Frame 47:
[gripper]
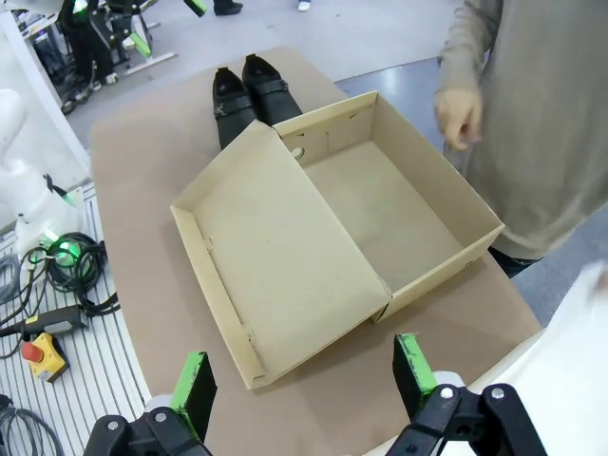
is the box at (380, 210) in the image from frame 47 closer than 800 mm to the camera Yes
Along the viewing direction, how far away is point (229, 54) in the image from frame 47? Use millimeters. 2349 mm
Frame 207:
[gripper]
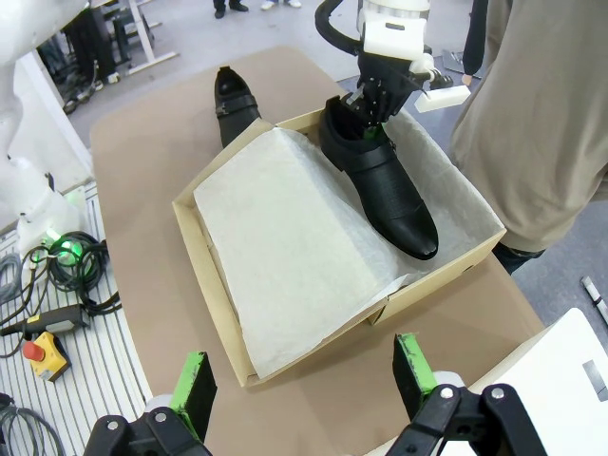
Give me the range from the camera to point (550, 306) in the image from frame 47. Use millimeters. 1157 mm
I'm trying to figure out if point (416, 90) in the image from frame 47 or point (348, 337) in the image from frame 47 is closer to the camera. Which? Point (348, 337) in the image from frame 47
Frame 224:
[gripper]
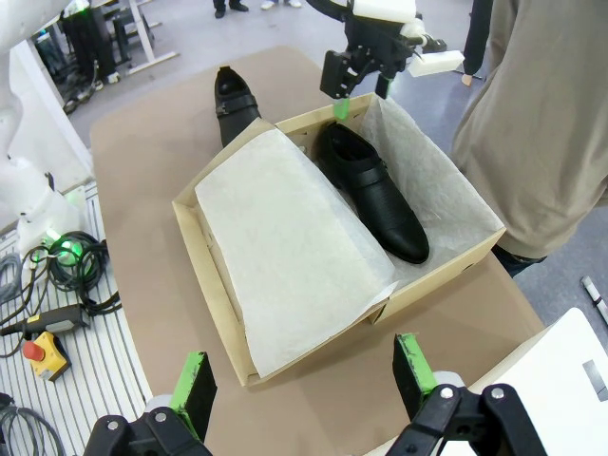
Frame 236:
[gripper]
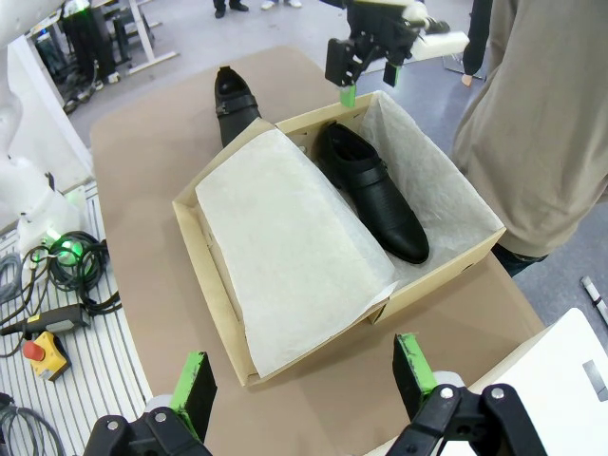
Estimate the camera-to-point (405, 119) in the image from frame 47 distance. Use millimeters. 524 mm
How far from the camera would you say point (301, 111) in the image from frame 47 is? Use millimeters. 700 mm
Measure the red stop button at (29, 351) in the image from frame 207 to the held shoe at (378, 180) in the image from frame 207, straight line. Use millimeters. 677 mm
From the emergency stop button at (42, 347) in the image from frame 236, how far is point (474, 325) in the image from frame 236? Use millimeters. 756 mm
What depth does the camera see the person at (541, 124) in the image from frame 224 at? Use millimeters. 372 mm
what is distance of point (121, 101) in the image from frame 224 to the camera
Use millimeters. 2272 mm
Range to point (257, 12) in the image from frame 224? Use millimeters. 2731 mm
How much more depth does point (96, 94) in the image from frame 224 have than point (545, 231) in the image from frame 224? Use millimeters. 1959 mm
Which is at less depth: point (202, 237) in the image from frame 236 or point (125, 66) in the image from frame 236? Point (202, 237) in the image from frame 236
